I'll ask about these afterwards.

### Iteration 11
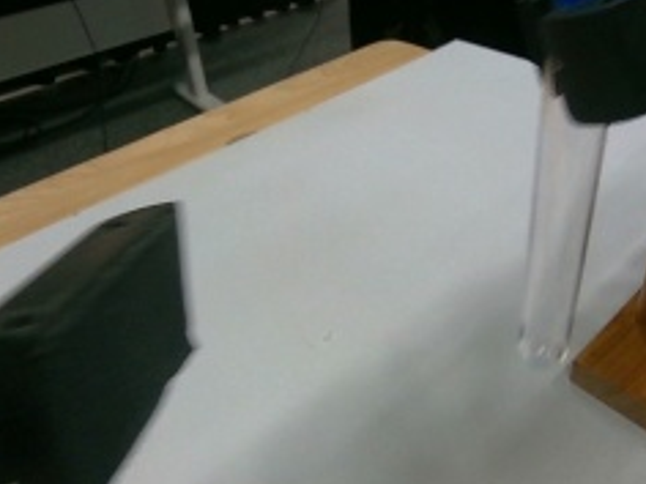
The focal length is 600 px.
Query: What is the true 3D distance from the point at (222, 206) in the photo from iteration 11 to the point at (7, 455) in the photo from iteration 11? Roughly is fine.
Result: 34 centimetres.

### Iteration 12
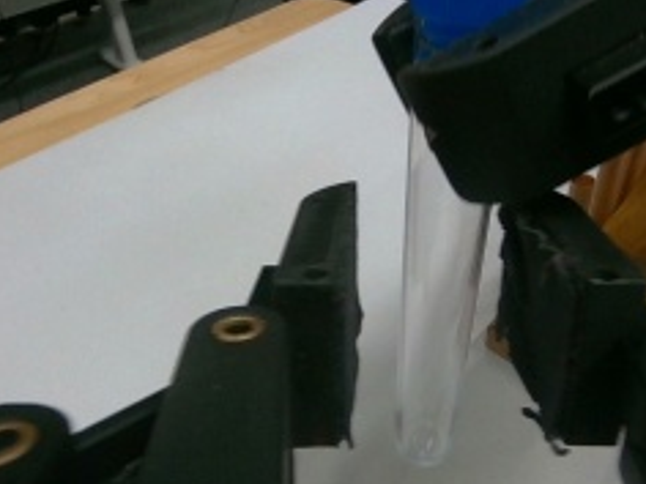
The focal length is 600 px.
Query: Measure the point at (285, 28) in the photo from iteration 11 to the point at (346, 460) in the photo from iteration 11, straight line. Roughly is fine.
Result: 234 centimetres.
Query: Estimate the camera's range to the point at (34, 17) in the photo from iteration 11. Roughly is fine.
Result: 158 centimetres.

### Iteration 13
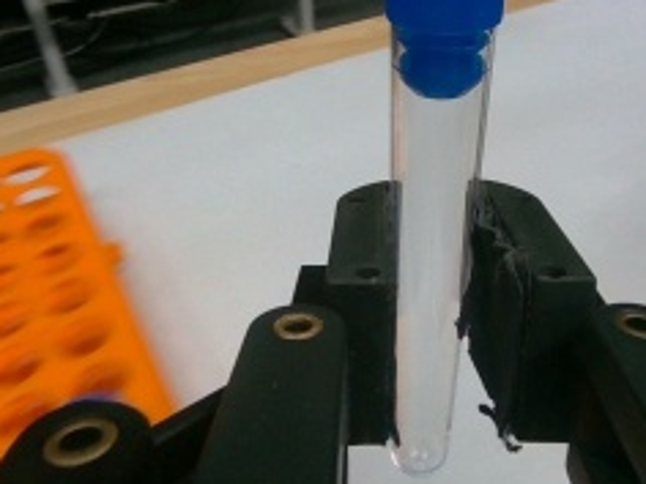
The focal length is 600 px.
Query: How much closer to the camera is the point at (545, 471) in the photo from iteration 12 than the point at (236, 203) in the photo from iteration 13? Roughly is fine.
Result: 12 centimetres.

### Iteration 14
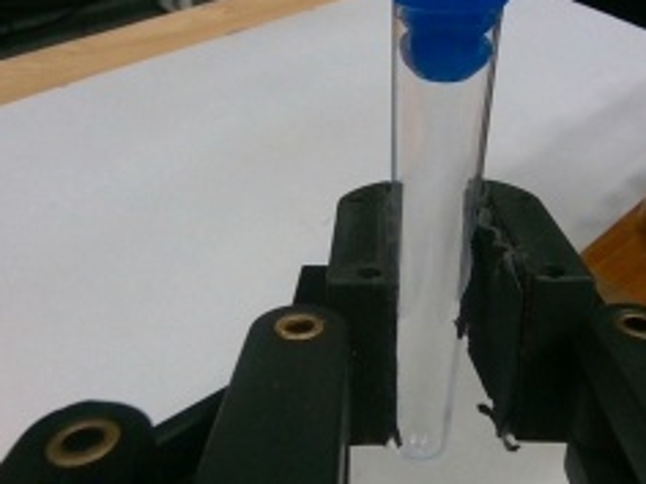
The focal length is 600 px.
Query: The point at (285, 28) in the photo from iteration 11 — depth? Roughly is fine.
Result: 238 centimetres.
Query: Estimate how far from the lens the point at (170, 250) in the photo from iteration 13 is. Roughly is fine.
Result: 32 centimetres.
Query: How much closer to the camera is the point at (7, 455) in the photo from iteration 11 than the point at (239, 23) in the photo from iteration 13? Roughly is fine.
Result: 198 centimetres.
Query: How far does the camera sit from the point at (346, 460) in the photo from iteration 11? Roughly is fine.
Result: 25 centimetres.
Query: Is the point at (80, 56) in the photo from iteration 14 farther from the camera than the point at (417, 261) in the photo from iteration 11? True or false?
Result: True.
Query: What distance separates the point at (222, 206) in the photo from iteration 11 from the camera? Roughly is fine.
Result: 40 centimetres.
